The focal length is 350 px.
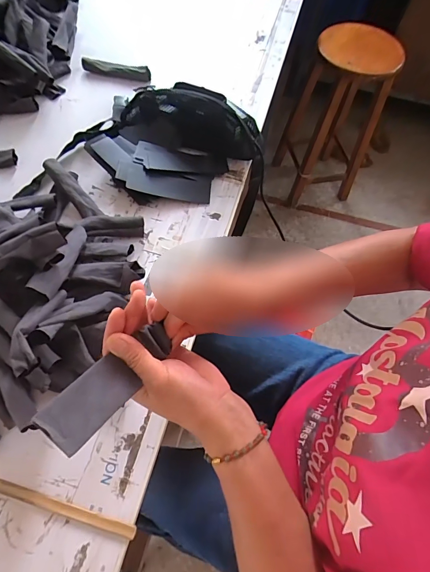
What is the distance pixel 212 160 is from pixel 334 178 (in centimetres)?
102.7

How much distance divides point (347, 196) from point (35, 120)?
131.8 cm

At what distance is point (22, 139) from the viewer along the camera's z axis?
731 mm

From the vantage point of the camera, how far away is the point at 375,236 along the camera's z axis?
434mm

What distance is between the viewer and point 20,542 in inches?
16.00

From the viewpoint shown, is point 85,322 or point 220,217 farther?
point 220,217

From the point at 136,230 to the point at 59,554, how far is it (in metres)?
0.45

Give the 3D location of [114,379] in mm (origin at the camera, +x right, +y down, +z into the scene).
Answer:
(-88, 82, 307)

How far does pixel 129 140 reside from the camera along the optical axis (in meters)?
0.66

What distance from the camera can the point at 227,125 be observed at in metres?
0.65

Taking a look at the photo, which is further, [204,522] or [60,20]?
[60,20]

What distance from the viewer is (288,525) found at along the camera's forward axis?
0.995 ft

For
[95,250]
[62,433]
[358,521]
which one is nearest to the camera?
[358,521]

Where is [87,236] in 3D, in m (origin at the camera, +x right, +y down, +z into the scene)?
(-0.210, -0.081, 0.580)

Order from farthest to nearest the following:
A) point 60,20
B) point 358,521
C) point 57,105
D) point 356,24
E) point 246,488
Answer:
point 356,24, point 60,20, point 57,105, point 246,488, point 358,521

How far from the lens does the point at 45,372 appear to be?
17.72 inches

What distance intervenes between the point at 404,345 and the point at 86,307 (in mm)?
393

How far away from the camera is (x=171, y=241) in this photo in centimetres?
60.6

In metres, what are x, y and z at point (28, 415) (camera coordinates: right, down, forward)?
(-0.223, 0.155, 0.420)

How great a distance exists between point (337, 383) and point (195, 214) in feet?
1.22

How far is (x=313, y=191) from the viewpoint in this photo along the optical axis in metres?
1.62

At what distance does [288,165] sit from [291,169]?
36mm
